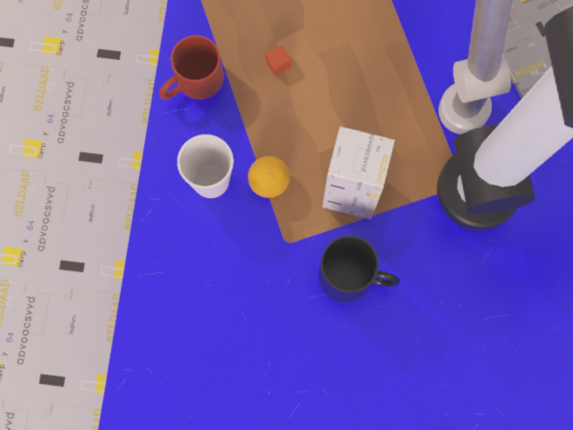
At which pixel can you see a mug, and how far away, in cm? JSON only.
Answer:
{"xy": [194, 65], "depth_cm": 152.5}

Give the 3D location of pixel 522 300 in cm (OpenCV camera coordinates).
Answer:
(35.2, 12.7, 144.8)

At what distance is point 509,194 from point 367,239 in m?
0.248

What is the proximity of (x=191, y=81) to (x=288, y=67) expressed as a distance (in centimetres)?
16.9

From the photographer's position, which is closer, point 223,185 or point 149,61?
point 223,185

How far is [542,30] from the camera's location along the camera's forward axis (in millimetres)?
1529

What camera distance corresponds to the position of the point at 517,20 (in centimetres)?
153.3

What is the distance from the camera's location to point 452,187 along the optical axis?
1449 millimetres

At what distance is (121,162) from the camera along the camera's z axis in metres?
2.184

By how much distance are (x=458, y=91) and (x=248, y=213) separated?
0.362 m

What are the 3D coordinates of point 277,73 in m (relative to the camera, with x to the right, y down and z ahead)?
(-0.013, -0.221, 1.523)

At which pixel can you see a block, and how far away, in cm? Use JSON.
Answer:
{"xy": [277, 60], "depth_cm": 149.8}

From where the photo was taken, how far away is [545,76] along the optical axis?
1050mm

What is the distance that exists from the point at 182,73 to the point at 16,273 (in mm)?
821

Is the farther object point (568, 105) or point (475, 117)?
point (475, 117)

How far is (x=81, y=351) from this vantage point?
2.092 m

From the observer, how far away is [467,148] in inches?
52.82

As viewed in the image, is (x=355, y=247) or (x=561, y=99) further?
(x=355, y=247)

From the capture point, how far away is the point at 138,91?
222.0cm
